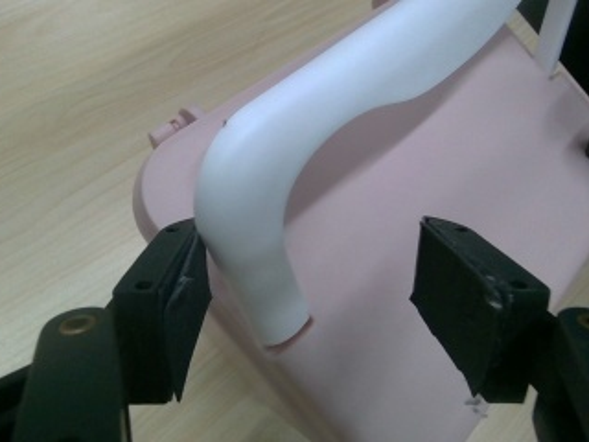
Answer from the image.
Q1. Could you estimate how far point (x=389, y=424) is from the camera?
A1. 10.8 centimetres

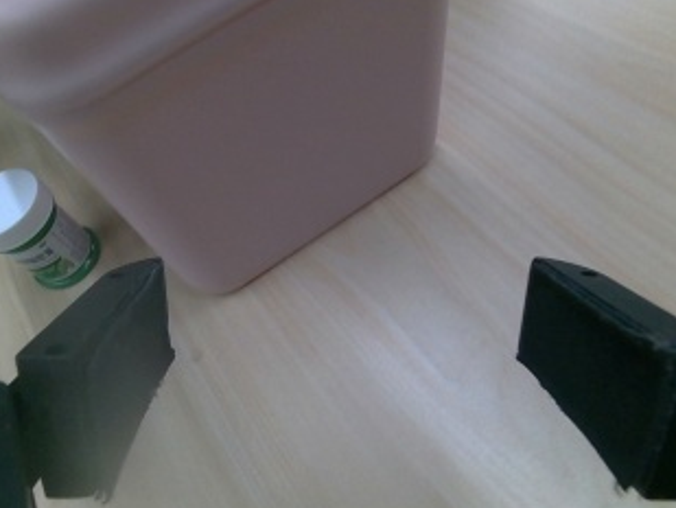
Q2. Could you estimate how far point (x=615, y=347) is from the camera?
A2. 7.3 centimetres

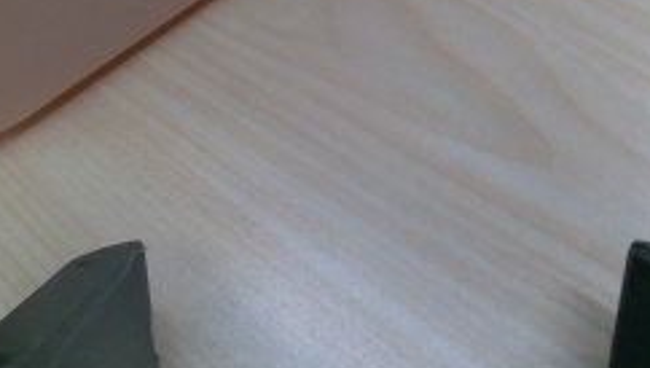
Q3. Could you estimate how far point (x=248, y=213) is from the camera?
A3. 11.9 centimetres

